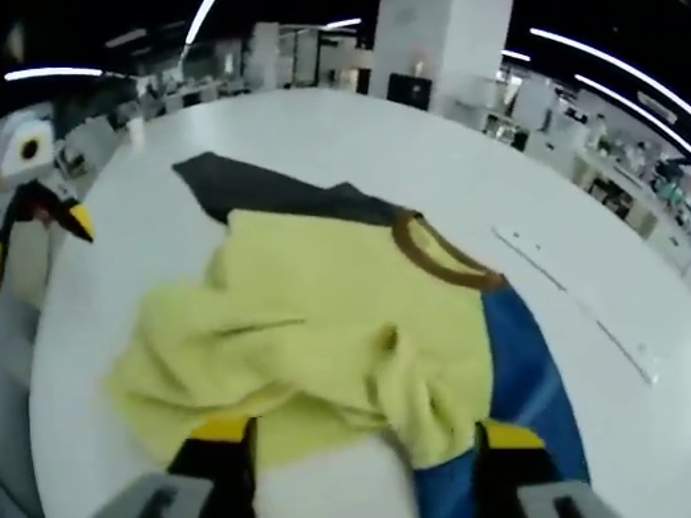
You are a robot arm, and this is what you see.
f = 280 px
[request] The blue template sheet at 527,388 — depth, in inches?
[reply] It's roughly 6.0 inches from the lens.
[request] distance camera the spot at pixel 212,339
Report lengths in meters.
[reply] About 0.147 meters from the camera.
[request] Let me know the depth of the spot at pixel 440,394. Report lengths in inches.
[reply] 5.9 inches.
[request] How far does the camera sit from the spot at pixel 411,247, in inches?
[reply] Roughly 10.6 inches.
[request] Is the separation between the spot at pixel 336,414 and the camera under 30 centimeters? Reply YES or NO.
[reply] YES
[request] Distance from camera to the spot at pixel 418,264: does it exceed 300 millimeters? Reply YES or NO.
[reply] NO
